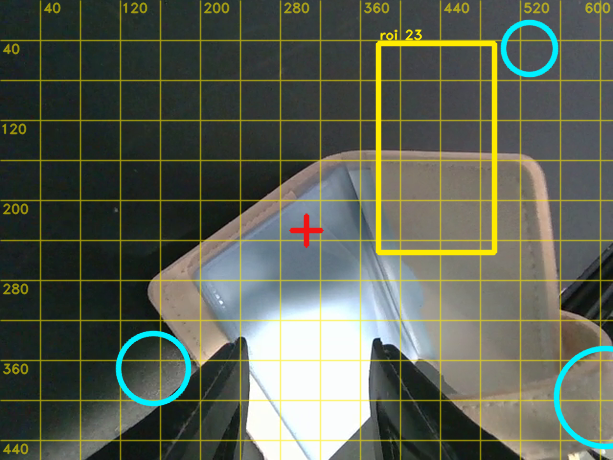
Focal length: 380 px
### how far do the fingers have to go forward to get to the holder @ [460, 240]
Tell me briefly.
Approximately 0.014 m.

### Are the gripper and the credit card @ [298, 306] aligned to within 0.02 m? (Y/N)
Y

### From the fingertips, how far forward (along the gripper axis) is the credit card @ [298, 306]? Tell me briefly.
About 0.031 m, forward only.

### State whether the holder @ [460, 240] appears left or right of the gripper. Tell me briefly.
My answer: right.

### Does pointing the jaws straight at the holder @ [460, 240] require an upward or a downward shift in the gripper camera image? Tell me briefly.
Move up in the image.

